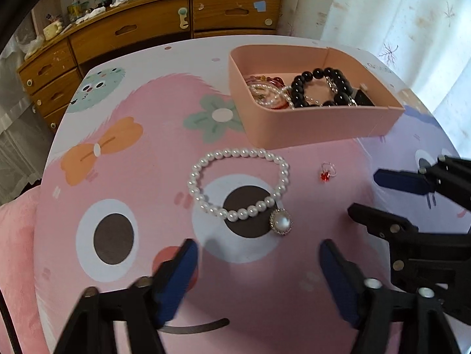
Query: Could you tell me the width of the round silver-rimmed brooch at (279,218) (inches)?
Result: Approx. 0.7 inches
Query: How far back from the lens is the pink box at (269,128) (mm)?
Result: Approx. 151 millimeters
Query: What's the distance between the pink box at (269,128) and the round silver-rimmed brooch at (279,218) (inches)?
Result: Approx. 2.7 inches
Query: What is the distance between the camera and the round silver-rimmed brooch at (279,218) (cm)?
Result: Approx. 14.1 centimeters
